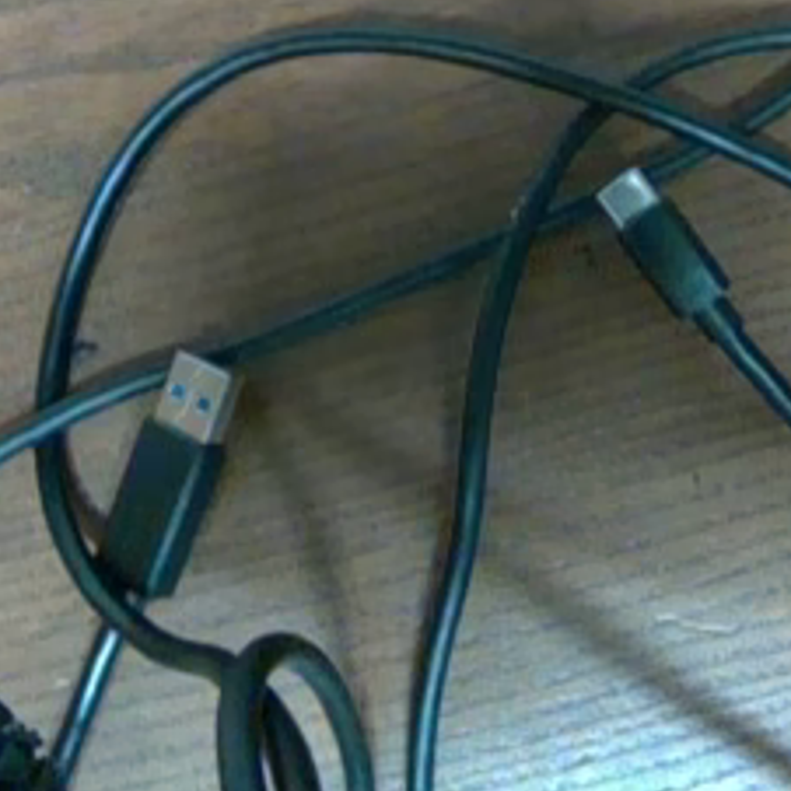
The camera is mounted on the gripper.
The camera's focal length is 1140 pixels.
What does the black USB plug near 173,467 measure across in m?
about 0.015 meters
Tell me the distance from the viewpoint to the black USB plug near 173,467. Report lengths in m.
about 0.183 meters
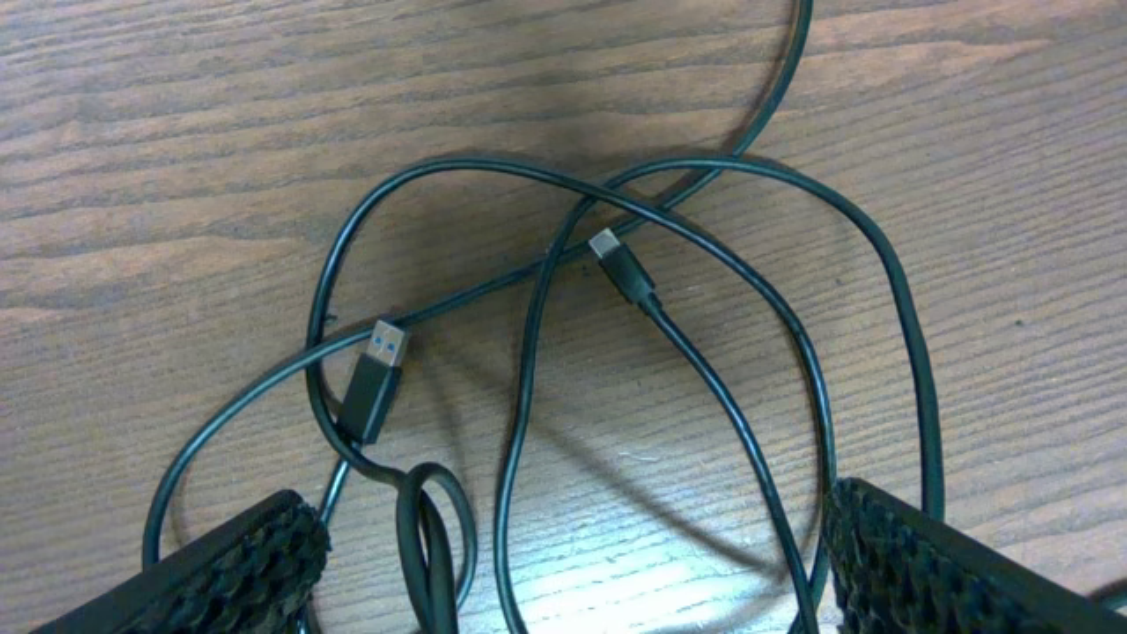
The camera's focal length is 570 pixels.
Tell me the distance from the viewpoint to the black USB plug near 374,386. Report lengths in m.
about 0.182 meters
